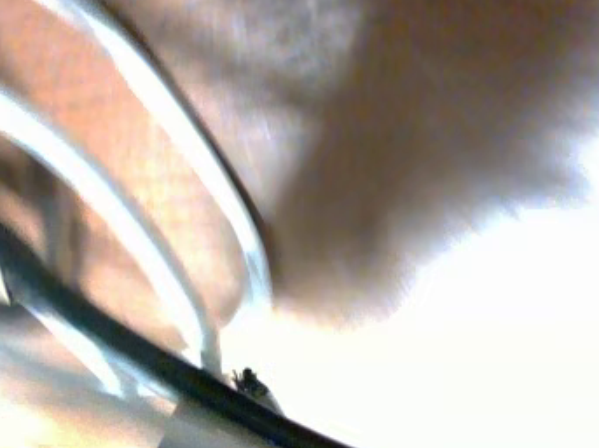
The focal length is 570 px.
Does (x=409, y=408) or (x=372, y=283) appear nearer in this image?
(x=372, y=283)

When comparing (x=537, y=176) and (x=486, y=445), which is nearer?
(x=537, y=176)

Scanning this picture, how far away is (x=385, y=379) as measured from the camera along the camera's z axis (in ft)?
0.35

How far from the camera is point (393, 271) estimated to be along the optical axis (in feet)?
0.29

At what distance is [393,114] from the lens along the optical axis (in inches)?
2.72

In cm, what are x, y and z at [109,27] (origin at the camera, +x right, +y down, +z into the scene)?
(-2.5, -2.6, 7.3)

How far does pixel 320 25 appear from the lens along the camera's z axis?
0.211 feet

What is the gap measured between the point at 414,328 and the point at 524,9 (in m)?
0.05

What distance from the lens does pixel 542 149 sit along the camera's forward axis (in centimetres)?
6.6

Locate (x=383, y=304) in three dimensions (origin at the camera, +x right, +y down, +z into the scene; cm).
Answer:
(1.3, 1.3, 9.3)

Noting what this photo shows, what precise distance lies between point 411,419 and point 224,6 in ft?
0.28

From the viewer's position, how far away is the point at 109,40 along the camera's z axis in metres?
0.07

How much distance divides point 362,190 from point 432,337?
0.03 meters

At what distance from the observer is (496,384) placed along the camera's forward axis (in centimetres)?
9.8

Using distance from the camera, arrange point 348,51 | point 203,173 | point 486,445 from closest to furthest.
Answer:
point 348,51, point 203,173, point 486,445

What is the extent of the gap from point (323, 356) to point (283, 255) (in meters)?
0.03

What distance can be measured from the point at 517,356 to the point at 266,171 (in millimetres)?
48

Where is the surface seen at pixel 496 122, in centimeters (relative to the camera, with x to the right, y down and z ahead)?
(2.1, -1.1, 6.6)

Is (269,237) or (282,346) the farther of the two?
(282,346)

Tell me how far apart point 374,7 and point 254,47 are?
1.5cm

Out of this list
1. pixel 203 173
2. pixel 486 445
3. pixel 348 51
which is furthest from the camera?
pixel 486 445

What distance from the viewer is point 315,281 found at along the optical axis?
95mm

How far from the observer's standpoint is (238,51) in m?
0.07
